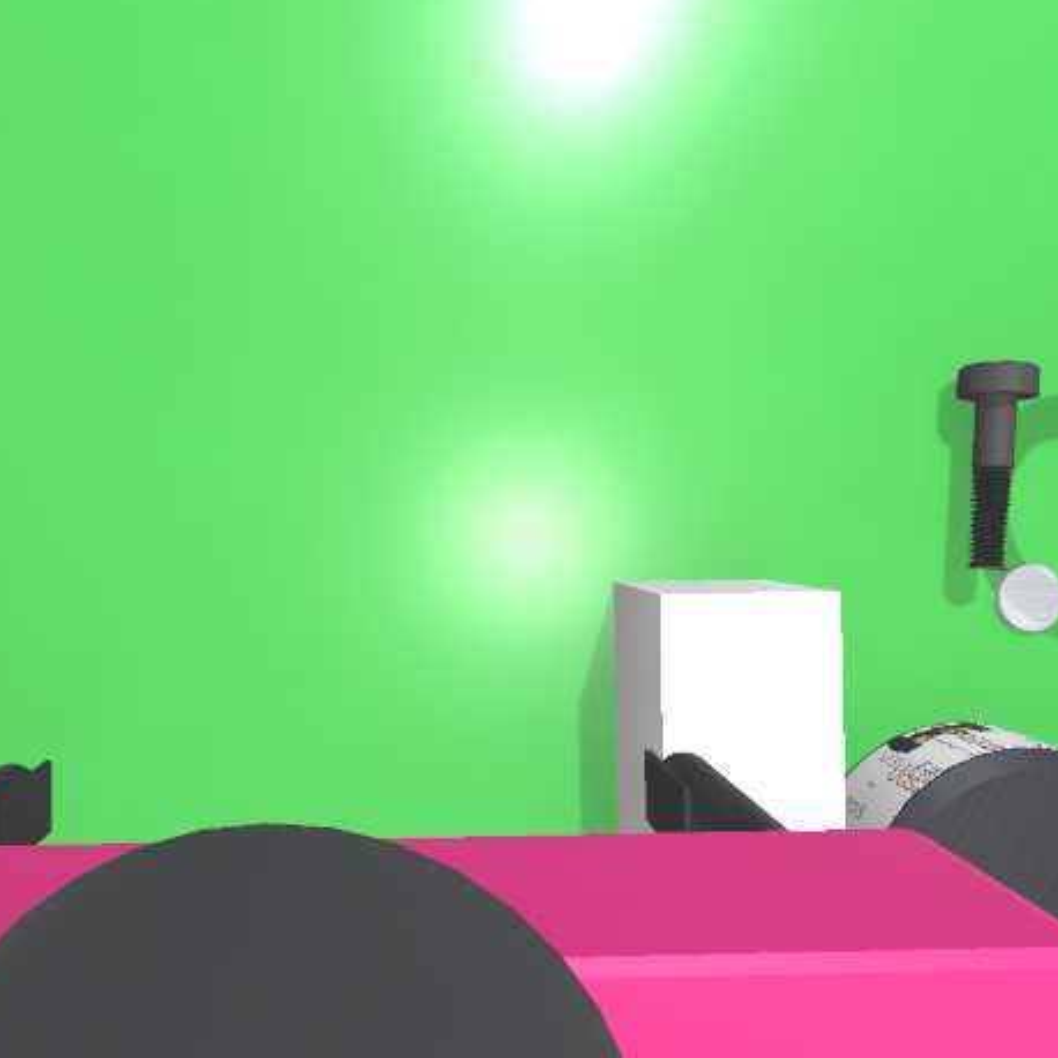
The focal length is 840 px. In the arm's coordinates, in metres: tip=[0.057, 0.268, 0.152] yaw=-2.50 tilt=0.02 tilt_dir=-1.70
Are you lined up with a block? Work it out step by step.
Block: pixel (733, 691)
Going straight down, the gripper lands at: (366, 687)
Error right in the picture ≈ 0.087 m
Error up in the picture ≈ 0.006 m
Picture right, in the arm's axes = (cos(yaw), sin(yaw)) = (cos(-2.50), sin(-2.50)) = (-0.801, -0.598)
Picture up, in the arm's axes = (-sin(yaw), cos(yaw)) = (0.598, -0.801)
Move = error right * picture right + error up * picture up = 0.087 * (-0.801, -0.598) + 0.006 * (0.598, -0.801) = (-0.066, -0.057) m
Target = tip + move = (0.057, 0.268) + (-0.066, -0.057) = (-0.009, 0.211) m
Distance to move = sqrt((-0.066)^2 + (-0.057)^2) = 0.087 m
Lined up (within 0.02 m)? 0.087 >= 0.02, so no
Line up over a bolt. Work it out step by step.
Bolt: pixel (994, 446)
Going straight down, the gripper lands at: (366, 687)
Error right in the picture ≈ 0.172 m
Error up in the picture ≈ 0.066 m
Picture right, in the arm's axes = (cos(yaw), sin(yaw)) = (cos(-2.50), sin(-2.50)) = (-0.801, -0.598)
Picture up, in the arm's axes = (-sin(yaw), cos(yaw)) = (0.598, -0.801)
Move = error right * picture right + error up * picture up = 0.172 * (-0.801, -0.598) + 0.066 * (0.598, -0.801) = (-0.098, -0.156) m
Target = tip + move = (0.057, 0.268) + (-0.098, -0.156) = (-0.041, 0.112) m
Distance to move = sqrt((-0.098)^2 + (-0.156)^2) = 0.184 m
Lined up before moving (within 0.02 m)? 0.184 >= 0.02, so no
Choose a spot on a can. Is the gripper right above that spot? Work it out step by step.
Can: pixel (1024, 828)
Going straight down, the gripper lands at: (366, 687)
Error right in the picture ≈ 0.161 m
Error up in the picture ≈ -0.029 m
Picture right, in the arm's axes = (cos(yaw), sin(yaw)) = (cos(-2.50), sin(-2.50)) = (-0.801, -0.598)
Picture up, in the arm's axes = (-sin(yaw), cos(yaw)) = (0.598, -0.801)
Move = error right * picture right + error up * picture up = 0.161 * (-0.801, -0.598) + (-0.029) * (0.598, -0.801) = (-0.146, -0.073) m
Target = tip + move = (0.057, 0.268) + (-0.146, -0.073) = (-0.089, 0.195) m
Distance to move = sqrt((-0.146)^2 + (-0.073)^2) = 0.163 m
Lined up (within 0.02 m)? 0.163 >= 0.02, so no
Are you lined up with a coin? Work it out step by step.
Coin: pixel (1029, 597)
Going straight down, the gripper lands at: (366, 687)
Error right in the picture ≈ 0.190 m
Error up in the picture ≈ 0.023 m
Picture right, in the arm's axes = (cos(yaw), sin(yaw)) = (cos(-2.50), sin(-2.50)) = (-0.801, -0.598)
Picture up, in the arm's axes = (-sin(yaw), cos(yaw)) = (0.598, -0.801)
Move = error right * picture right + error up * picture up = 0.190 * (-0.801, -0.598) + 0.023 * (0.598, -0.801) = (-0.138, -0.132) m
Target = tip + move = (0.057, 0.268) + (-0.138, -0.132) = (-0.081, 0.136) m
Distance to move = sqrt((-0.138)^2 + (-0.132)^2) = 0.191 m
Lined up (within 0.02 m)? 0.191 >= 0.02, so no
